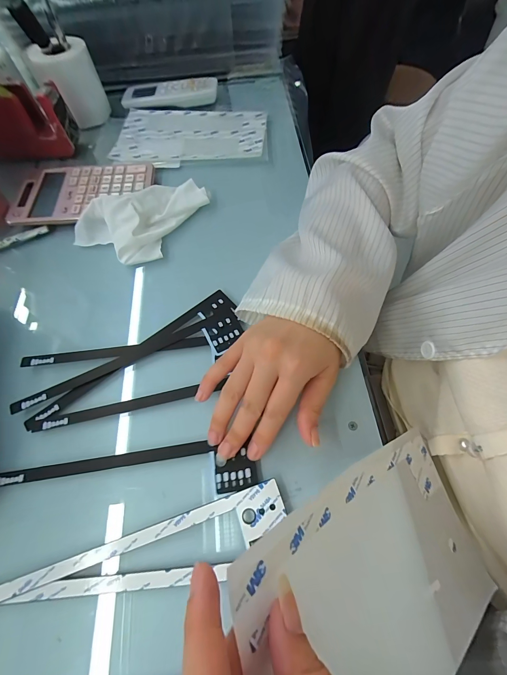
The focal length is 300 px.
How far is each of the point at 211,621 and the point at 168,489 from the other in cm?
14.6

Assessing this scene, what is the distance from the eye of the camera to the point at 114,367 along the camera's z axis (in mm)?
295

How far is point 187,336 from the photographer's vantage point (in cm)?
30.9

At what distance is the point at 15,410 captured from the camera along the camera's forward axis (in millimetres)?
277

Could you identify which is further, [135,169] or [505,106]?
[135,169]

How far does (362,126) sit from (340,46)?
30.6 cm

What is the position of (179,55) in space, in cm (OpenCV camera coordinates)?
(-13.4, -51.0, 54.8)

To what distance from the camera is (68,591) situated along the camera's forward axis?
215 millimetres

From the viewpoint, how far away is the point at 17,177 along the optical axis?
1.605 ft

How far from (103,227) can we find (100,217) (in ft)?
0.044

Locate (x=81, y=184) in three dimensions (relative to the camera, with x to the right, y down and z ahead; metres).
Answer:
(-0.234, -0.208, 0.415)

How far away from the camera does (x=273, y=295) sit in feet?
0.874

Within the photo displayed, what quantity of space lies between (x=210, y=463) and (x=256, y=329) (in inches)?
4.66

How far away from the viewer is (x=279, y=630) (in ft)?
0.400

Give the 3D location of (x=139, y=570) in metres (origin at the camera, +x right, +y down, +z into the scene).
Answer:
(-0.082, 0.169, 0.219)

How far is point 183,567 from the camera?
219 mm

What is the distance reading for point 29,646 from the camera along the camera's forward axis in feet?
0.679

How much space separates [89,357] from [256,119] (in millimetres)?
439

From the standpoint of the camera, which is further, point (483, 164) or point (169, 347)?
point (169, 347)

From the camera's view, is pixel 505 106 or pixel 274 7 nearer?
pixel 505 106

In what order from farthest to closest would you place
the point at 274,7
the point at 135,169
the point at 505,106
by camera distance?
the point at 274,7
the point at 135,169
the point at 505,106

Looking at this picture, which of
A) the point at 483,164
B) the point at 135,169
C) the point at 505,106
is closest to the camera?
the point at 505,106

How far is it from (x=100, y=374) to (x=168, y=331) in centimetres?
7.5
